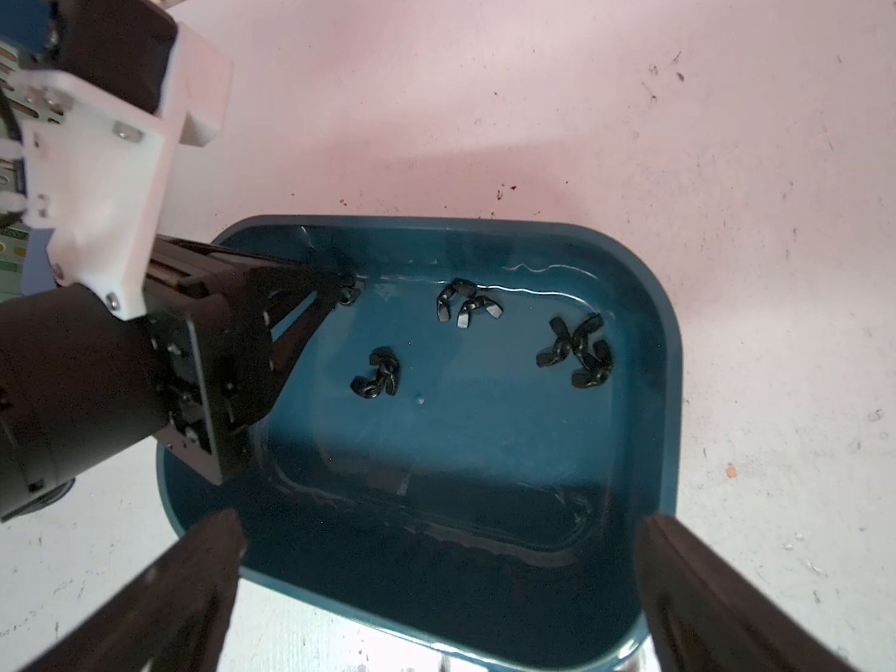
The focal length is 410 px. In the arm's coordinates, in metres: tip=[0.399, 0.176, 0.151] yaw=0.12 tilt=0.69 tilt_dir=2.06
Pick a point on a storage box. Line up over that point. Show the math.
Storage box: pixel (669, 383)
Going straight down, the gripper lands at: (520, 450)
Gap right in the image ~ 0.066 m
Gap up in the image ~ 0.034 m
Image right, in the arm's axes = (cos(yaw), sin(yaw)) = (cos(0.12), sin(0.12)) = (0.993, 0.120)
Image up, in the arm's axes = (-sin(yaw), cos(yaw)) = (-0.120, 0.993)
Move = gap right * image right + gap up * image up = 0.066 * (0.993, 0.120) + 0.034 * (-0.120, 0.993) = (0.061, 0.042) m
New position = tip + move = (0.399, 0.176) + (0.061, 0.042) = (0.460, 0.218) m
Distance to move = sqrt(0.061**2 + 0.042**2) = 0.074 m
Lined up already (within 0.02 m)? 0.074 >= 0.02, so no
